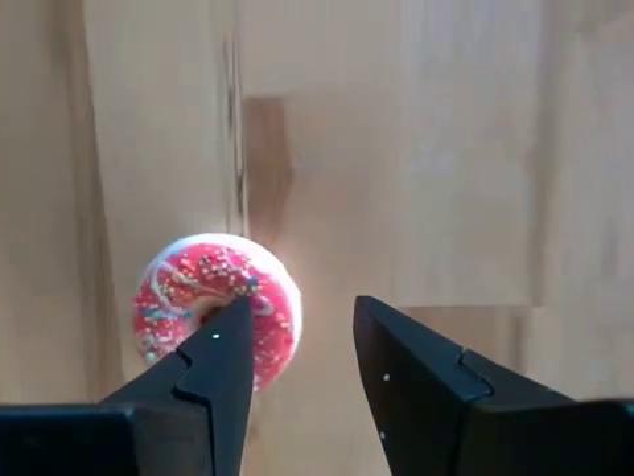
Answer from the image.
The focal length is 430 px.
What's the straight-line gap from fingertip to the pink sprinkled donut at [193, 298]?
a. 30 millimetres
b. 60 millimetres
a
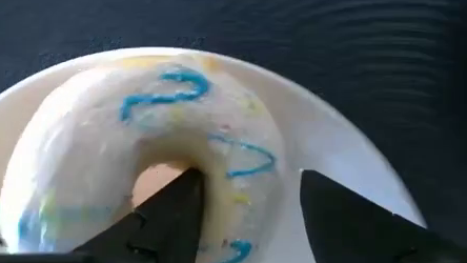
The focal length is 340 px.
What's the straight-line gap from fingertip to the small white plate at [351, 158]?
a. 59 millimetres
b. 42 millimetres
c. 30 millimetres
b
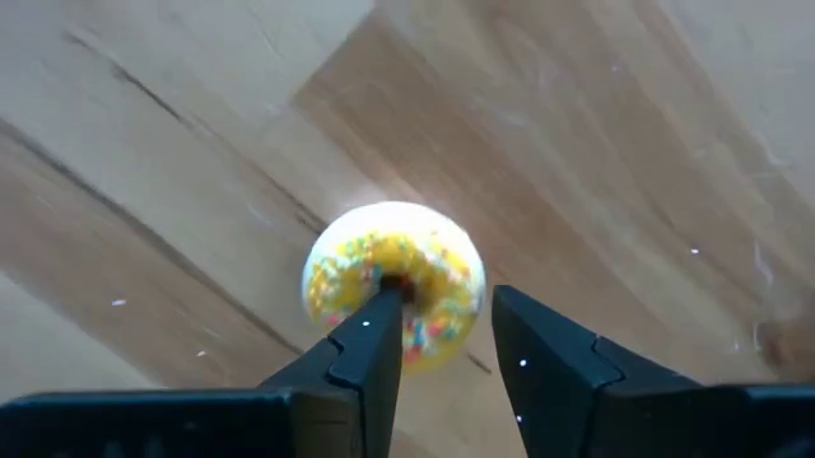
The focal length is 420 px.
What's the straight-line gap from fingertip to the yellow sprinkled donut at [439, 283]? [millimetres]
11 millimetres
